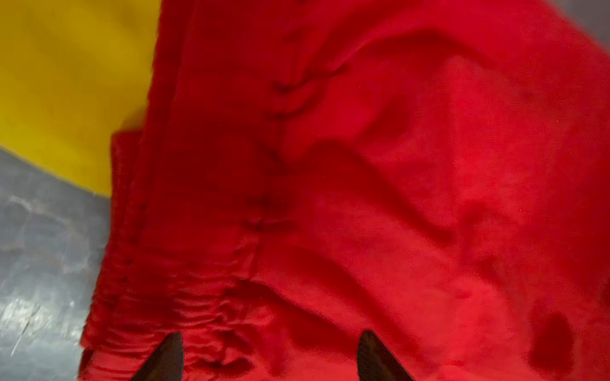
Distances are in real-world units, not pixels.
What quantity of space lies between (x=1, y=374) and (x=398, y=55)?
0.821 feet

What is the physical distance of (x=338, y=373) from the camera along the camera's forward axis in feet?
0.591

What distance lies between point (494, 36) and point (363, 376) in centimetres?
22.3

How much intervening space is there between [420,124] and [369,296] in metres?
0.102

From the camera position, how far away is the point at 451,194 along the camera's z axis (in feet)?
0.655

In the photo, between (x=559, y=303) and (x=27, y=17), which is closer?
(x=27, y=17)

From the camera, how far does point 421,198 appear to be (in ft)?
0.613

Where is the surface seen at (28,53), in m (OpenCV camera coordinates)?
(-0.104, -0.048, 0.094)

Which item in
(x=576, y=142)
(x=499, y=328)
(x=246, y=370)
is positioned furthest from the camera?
(x=576, y=142)

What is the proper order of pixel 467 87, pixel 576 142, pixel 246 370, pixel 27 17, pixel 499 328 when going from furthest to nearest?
1. pixel 576 142
2. pixel 499 328
3. pixel 467 87
4. pixel 246 370
5. pixel 27 17

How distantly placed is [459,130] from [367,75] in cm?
7.5

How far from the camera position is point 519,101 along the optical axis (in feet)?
0.750

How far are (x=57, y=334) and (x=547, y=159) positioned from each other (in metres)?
0.349

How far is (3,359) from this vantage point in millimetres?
118

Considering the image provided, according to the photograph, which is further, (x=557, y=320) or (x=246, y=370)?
(x=557, y=320)

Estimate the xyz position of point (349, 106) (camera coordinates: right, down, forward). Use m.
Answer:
(0.023, -0.043, 0.160)

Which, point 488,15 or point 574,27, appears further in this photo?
point 574,27

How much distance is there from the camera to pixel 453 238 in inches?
8.14

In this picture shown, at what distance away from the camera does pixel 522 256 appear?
0.260 m

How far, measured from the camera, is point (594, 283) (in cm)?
31.2

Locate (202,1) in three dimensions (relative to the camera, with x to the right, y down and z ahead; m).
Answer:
(-0.046, -0.079, 0.122)

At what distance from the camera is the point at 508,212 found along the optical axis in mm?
243

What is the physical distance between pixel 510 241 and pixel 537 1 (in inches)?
6.63
